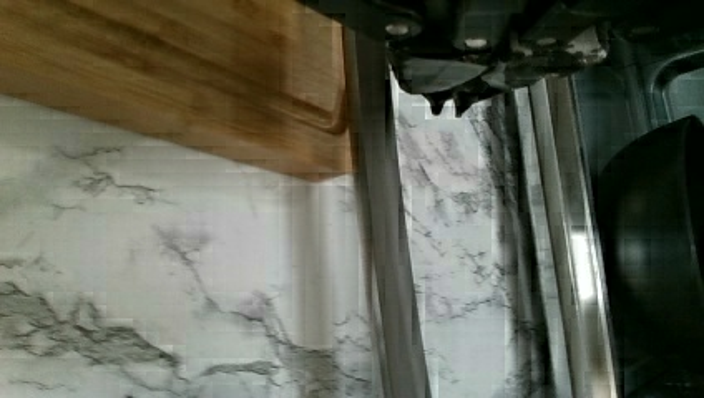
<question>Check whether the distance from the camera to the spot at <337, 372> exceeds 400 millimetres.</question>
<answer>No</answer>
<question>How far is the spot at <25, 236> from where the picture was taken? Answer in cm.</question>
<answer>14.2</answer>
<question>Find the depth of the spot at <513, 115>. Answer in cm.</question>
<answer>36.5</answer>
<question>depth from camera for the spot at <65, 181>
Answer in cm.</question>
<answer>15.1</answer>
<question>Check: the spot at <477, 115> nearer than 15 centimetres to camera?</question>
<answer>No</answer>
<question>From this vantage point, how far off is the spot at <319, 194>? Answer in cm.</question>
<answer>22.2</answer>
